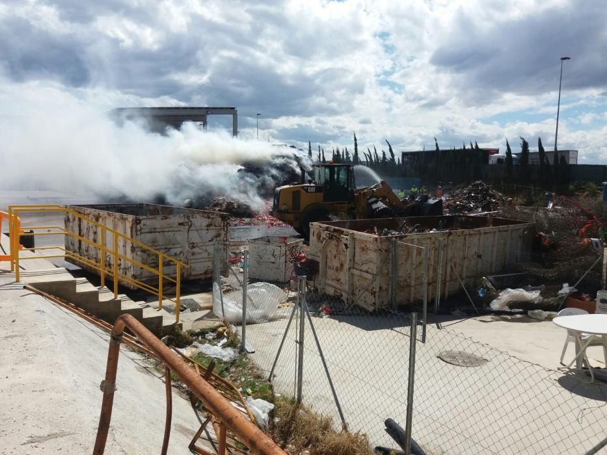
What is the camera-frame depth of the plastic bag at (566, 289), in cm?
1002.7
